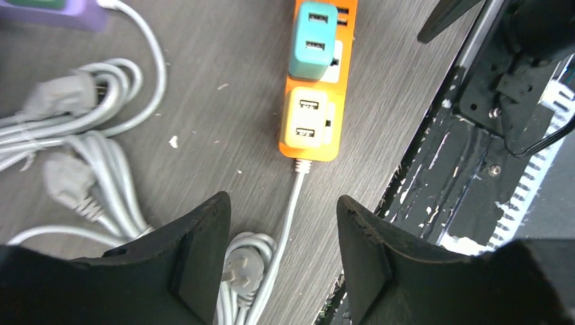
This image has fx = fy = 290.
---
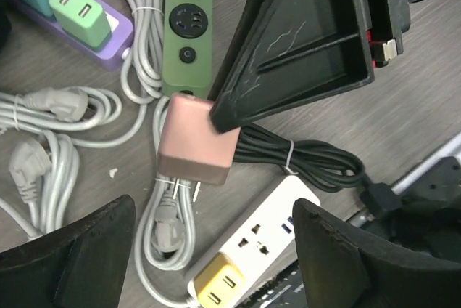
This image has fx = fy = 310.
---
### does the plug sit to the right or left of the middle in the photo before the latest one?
Left

